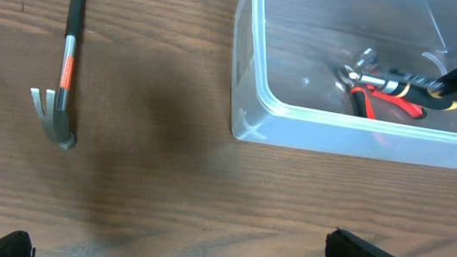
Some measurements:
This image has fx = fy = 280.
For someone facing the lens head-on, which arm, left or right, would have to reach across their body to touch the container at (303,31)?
right

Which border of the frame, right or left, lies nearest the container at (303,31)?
right

